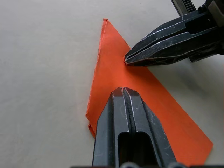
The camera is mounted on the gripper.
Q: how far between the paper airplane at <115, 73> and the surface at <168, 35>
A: 2 inches
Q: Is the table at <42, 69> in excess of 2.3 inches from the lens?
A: yes
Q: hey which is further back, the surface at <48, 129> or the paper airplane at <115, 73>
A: the paper airplane at <115, 73>
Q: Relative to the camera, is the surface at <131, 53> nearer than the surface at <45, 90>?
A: no
